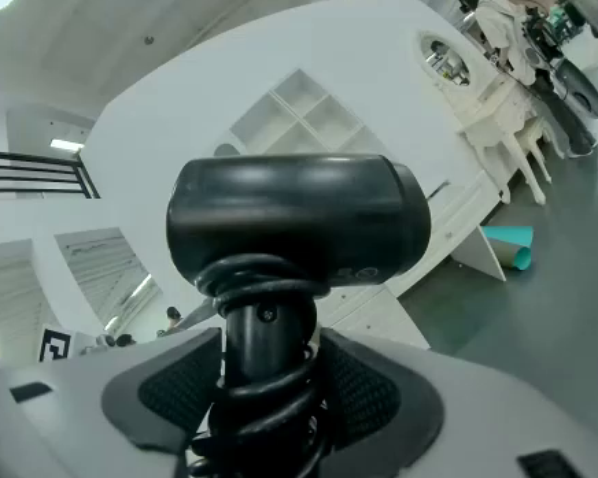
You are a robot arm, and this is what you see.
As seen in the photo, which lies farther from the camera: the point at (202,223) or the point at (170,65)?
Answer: point at (170,65)
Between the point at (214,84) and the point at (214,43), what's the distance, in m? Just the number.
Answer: 0.53
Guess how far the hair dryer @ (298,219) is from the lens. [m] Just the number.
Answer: 0.09
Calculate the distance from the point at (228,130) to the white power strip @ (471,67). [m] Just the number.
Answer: White power strip not found
